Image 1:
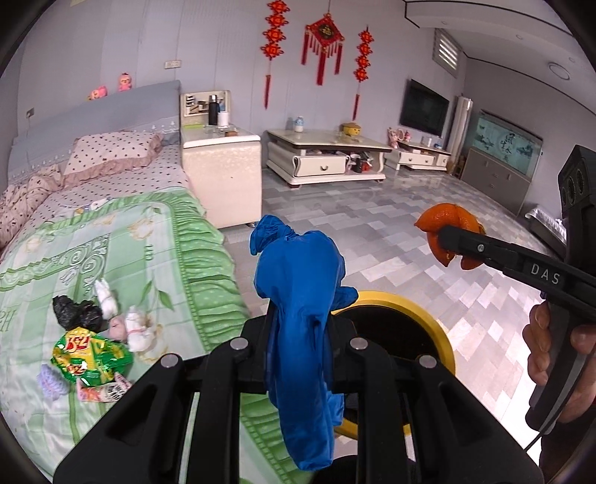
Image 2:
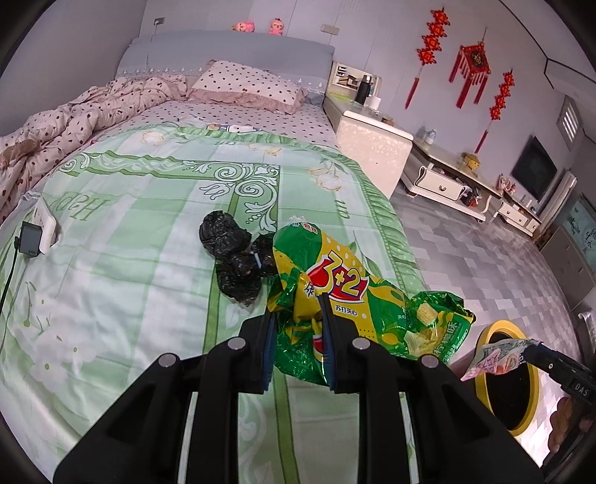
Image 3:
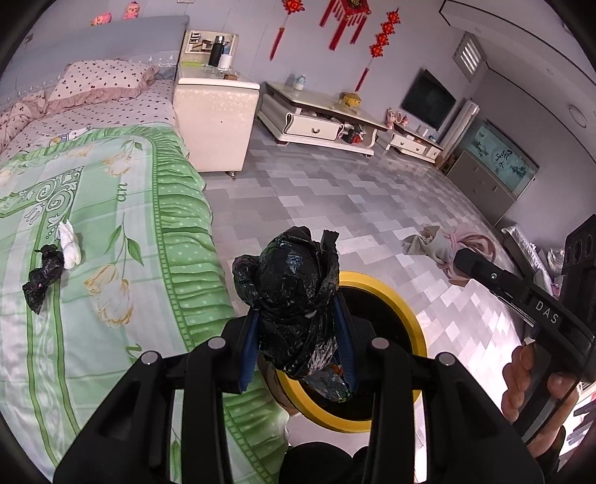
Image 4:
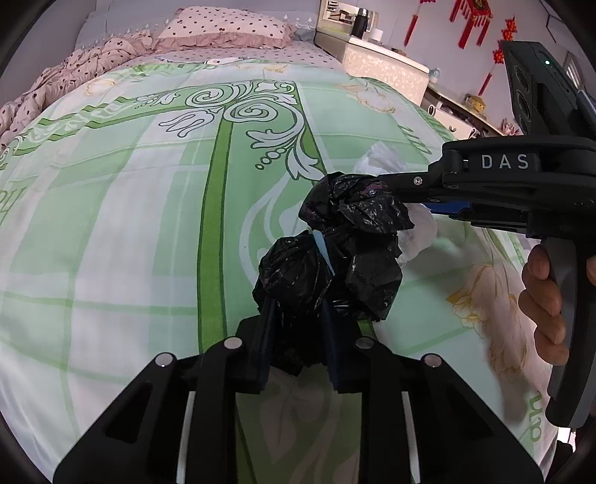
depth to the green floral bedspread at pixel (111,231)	0.12 m
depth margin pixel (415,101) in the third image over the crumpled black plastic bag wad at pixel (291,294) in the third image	2.81 m
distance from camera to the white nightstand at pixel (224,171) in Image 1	1.21 m
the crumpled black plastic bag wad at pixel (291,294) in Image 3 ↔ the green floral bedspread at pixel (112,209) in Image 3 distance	0.44 m
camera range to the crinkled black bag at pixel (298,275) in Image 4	0.10 m
